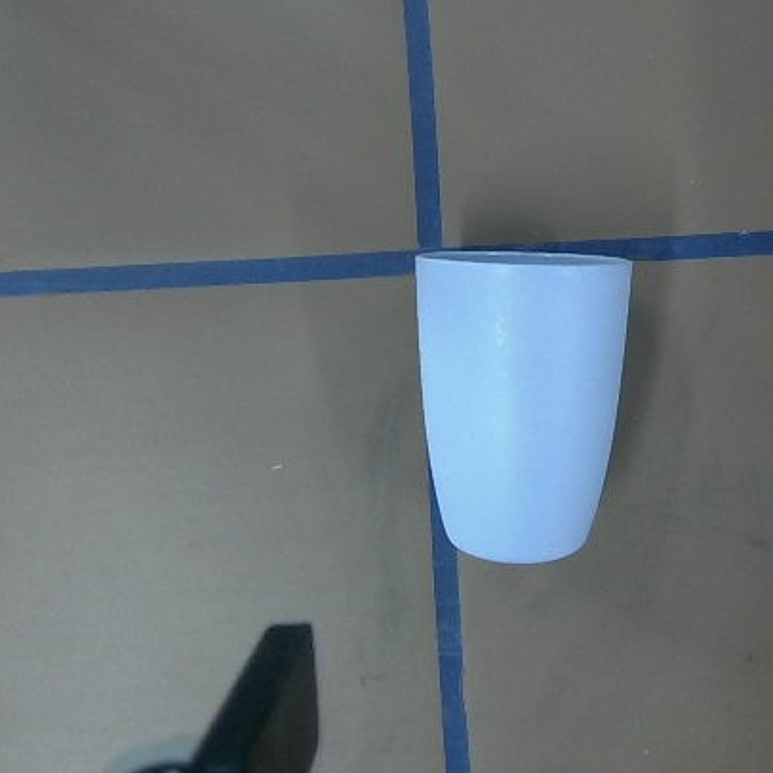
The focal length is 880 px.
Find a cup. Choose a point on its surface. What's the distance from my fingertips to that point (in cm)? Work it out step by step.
Where the fingertips would meet: pixel (578, 639), depth ≈ 16.0 cm
Cup: pixel (522, 328), depth ≈ 28.7 cm
Forward = object depth - fingertip depth = 28.7 - 16.0 = 12.7 cm
Right of the fingertips ≈ -0.8 cm
Down from the fingertips ≈ -5.5 cm
Straight-line distance = √(forward² + right² + down²) = √(12.7² + (-0.8)² + (-5.5)²) = 13.9 cm
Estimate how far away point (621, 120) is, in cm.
35.9
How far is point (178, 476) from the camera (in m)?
0.36
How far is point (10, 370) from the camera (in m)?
0.35
